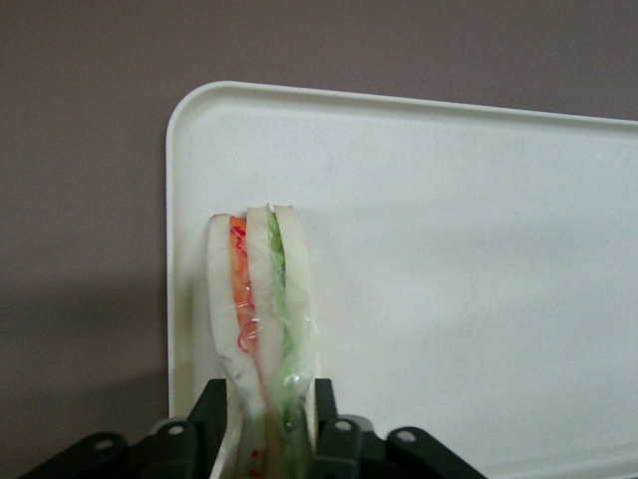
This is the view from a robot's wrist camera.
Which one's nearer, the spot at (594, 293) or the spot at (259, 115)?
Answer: The spot at (259, 115) sits closer.
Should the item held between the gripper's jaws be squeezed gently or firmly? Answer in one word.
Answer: Gently
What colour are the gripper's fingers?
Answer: The gripper's fingers are black.
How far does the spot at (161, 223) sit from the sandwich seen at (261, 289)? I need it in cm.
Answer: Around 9 centimeters, point to point.
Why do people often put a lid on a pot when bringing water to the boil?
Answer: A lid keeps the heat in, so the water boils faster.
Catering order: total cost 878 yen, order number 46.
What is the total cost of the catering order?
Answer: The total cost is 878 yen.
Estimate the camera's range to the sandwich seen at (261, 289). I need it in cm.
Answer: It's 16 centimeters away.
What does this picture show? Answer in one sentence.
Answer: A black gripper is holding a wrapped sandwich over a pale tray on a brownish surface.
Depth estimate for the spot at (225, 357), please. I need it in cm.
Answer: That's 15 centimeters.
